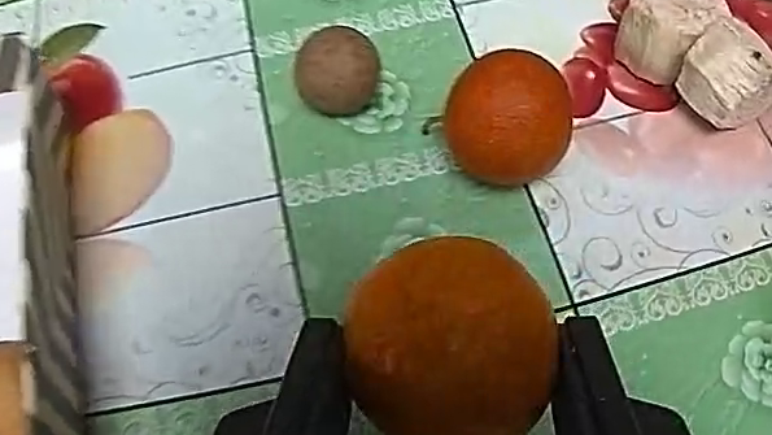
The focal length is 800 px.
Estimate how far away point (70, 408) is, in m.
0.144
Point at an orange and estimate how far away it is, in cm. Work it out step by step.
Pixel: (446, 327)
Edge pixels: (344, 349), (557, 349)
Span in pixels = 557 - 344 = 213 px
Physical span ≈ 3.0 cm
Depth = focal length · physical span / span in pixels = 800 · 3.0 / 213 = 11.3 cm
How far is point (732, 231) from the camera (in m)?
0.186
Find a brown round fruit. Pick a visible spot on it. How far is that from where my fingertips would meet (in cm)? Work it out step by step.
Where the fingertips would meet: at (447, 342), depth ≈ 13.1 cm
Brown round fruit: at (339, 64), depth ≈ 19.3 cm
Forward = object depth - fingertip depth = 19.3 - 13.1 = 6.2 cm
Right of the fingertips ≈ -2.6 cm
Down from the fingertips ≈ -5.2 cm
Straight-line distance = √(forward² + right² + down²) = √(6.2² + (-2.6)² + (-5.2)²) = 8.5 cm
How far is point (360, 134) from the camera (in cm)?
20.3
